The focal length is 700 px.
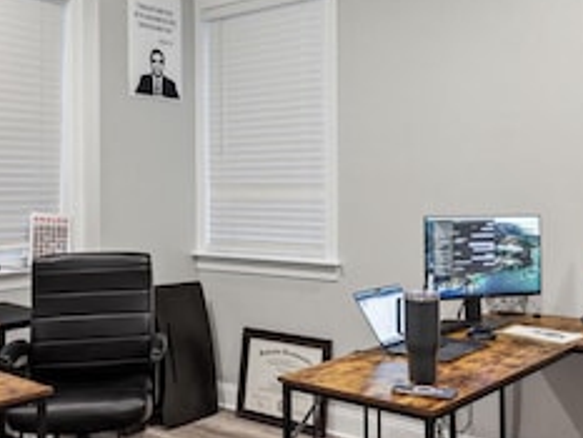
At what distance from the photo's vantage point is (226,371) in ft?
15.5

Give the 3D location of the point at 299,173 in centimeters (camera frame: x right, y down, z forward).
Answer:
(4, -29, 439)

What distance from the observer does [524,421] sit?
3.54 metres

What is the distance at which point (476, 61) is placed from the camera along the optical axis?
364 cm

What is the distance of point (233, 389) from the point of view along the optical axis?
466 cm

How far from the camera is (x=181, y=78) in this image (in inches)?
186

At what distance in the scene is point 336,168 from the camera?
4.19 metres

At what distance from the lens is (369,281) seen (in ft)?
13.4

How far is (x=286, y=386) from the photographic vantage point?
7.25 ft

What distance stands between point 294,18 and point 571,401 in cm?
266

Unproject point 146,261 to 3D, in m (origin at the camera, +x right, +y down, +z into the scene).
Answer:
(-0.70, 0.19, 3.33)

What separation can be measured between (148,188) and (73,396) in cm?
178

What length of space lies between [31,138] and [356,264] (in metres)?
2.04

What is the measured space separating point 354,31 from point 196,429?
8.36ft

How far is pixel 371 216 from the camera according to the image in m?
4.07

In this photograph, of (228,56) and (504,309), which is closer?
(504,309)

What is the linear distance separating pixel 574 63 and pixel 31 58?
9.71ft

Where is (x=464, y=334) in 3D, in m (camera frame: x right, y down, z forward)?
(0.72, 0.48, 3.04)

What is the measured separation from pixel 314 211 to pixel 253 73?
1.01 metres
